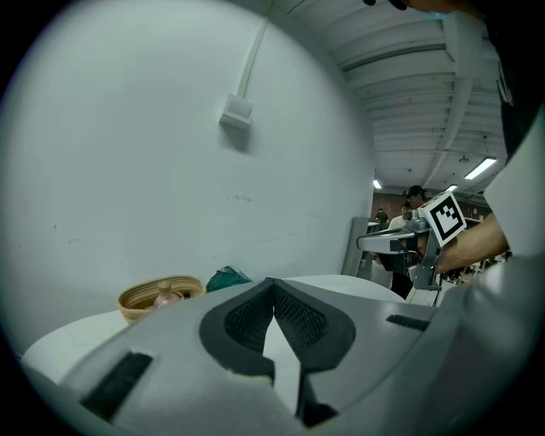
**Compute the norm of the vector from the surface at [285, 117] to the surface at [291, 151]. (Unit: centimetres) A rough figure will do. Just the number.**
15

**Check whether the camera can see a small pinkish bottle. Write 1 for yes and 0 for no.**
1

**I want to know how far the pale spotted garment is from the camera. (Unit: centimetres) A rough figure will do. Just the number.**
Can't see any pale spotted garment

